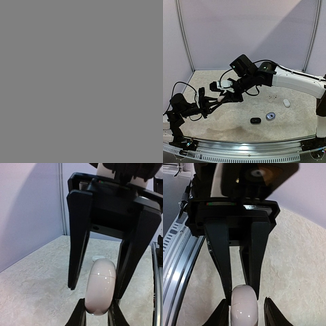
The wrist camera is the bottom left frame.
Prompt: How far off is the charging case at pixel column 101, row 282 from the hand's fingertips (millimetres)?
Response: I'd put it at 30 mm.

